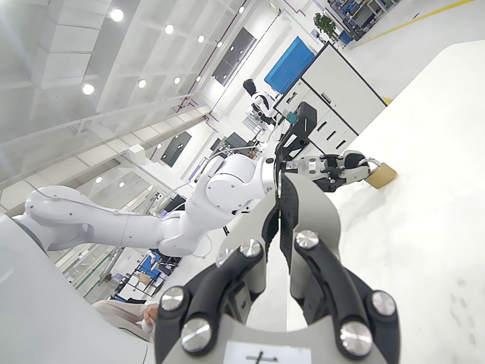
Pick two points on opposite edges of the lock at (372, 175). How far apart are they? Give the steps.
Physical size ≈ 4.1 cm
Endpoints: (368, 183), (382, 163)
Apparent size = √((382 - 368)² + (183 - 163)²) = 24 px
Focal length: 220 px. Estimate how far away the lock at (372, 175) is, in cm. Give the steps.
Depth = focal length × physical size / apparent size = 220 × 4.1 / 24 = 37.6 cm
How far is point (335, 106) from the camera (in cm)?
219.5
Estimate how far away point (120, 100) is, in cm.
440.5
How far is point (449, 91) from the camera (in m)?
0.383
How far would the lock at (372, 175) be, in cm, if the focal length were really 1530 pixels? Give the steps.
Depth = focal length × physical size / apparent size = 1530 × 4.1 / 24 = 261.4 cm
